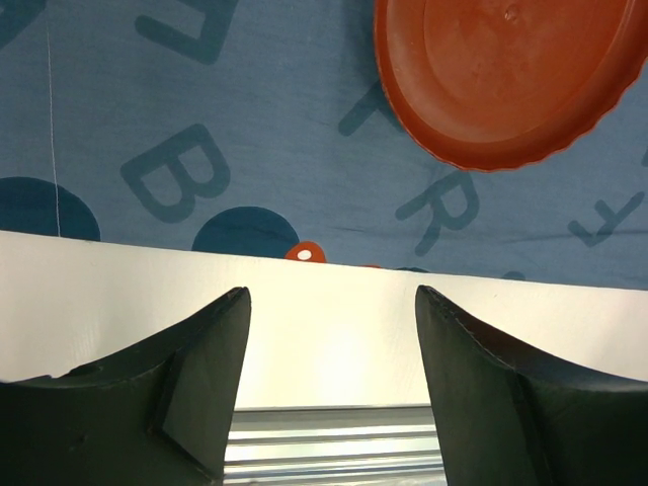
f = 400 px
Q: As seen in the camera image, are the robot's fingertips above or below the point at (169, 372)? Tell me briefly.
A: In the camera image, the robot's fingertips are above the point at (169, 372).
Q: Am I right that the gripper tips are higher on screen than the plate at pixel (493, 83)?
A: No.
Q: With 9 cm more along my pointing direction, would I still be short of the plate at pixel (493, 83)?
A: yes
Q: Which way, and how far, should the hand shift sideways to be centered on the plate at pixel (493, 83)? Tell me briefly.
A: 9.7 cm to the right, approximately.
